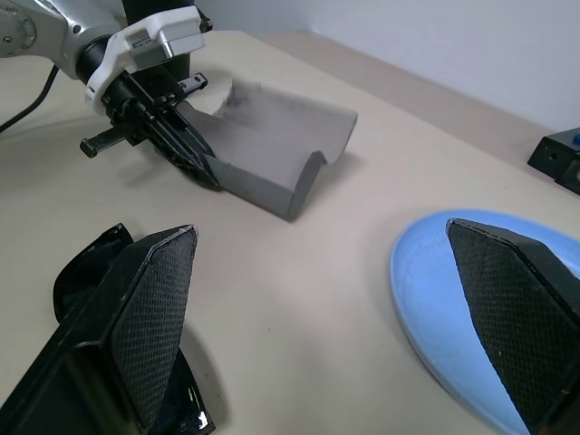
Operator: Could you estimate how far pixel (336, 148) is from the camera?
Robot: Around 32.9 centimeters.
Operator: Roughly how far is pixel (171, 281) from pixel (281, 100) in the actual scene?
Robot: Around 30.2 centimeters.
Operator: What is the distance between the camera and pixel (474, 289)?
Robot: Around 8.7 centimeters.
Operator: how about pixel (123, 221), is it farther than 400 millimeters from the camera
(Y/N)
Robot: N.
